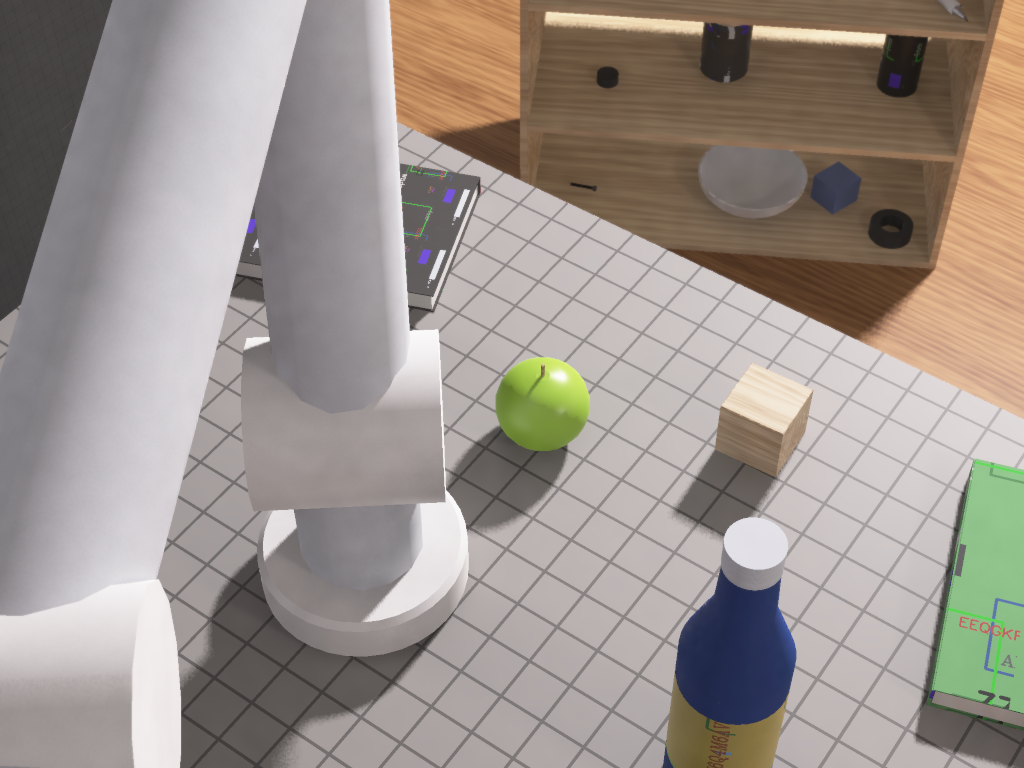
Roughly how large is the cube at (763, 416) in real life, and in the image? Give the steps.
Actual span ≈ 6.2 cm
Edges: (743, 462), (782, 376)
Span in pixels = √((782 - 743)² + (462 - 376)²) = 94 px
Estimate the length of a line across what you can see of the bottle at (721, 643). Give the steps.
Actual span ≈ 5.8 cm
Edges: (679, 638), (795, 653)
Span in pixels = √((795 - 679)² + (653 - 638)²) = 117 px
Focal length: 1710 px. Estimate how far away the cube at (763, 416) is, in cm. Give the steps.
Distance = focal length · actual span / span in pixels = 1710 · 6.2 / 94 = 112.8 cm
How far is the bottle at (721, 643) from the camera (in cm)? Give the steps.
Distance = focal length · actual span / span in pixels = 1710 · 5.8 / 117 = 84.8 cm
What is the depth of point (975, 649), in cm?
100.9
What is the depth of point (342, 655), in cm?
103.0
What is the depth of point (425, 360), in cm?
92.3
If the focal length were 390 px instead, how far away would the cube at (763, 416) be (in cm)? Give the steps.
Distance = focal length · actual span / span in pixels = 390 · 6.2 / 94 = 25.7 cm
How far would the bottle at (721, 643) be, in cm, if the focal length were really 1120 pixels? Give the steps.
Distance = focal length · actual span / span in pixels = 1120 · 5.8 / 117 = 55.5 cm
